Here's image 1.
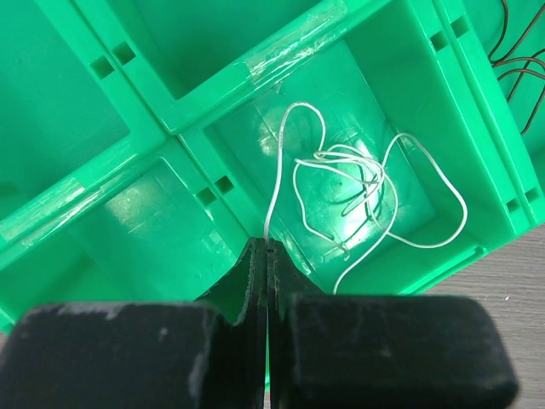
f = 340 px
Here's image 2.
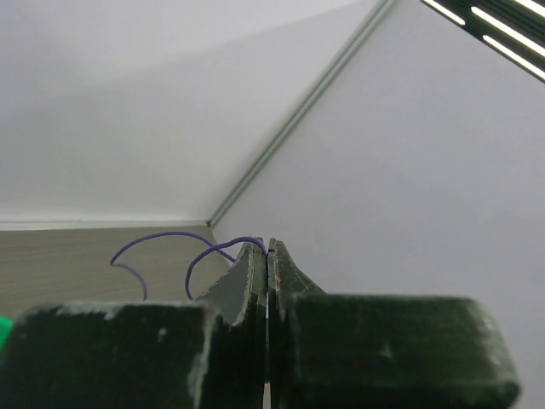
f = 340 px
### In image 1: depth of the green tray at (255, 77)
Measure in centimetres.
Approx. 13.1 centimeters

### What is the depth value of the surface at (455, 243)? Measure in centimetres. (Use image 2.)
Approx. 75.7 centimeters

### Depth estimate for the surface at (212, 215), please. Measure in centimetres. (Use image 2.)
Approx. 123.1 centimeters

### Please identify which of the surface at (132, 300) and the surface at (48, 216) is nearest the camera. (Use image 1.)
The surface at (48, 216)

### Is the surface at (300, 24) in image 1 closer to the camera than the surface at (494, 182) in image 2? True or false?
True

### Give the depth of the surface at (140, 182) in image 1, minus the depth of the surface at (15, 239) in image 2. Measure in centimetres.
-52.7 centimeters

